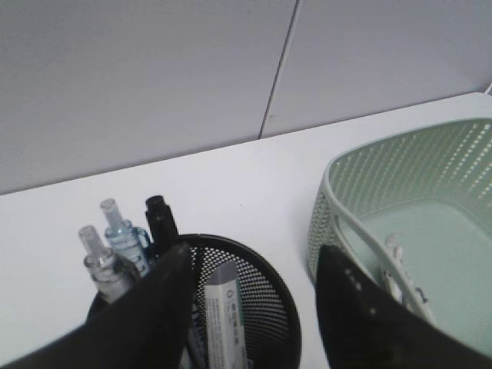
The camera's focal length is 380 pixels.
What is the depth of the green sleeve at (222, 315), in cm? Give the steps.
True size ≈ 1.6 cm
Edges: (206, 317), (241, 314)
Size in pixels = √((241 - 206)² + (317 - 314)²) = 35 px
Distance from the camera = focal length · true size / size in pixels = 380 · 1.6 / 35 = 17.4 cm
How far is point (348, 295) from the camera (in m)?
0.088
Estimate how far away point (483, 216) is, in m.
0.336
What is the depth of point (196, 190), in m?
0.325
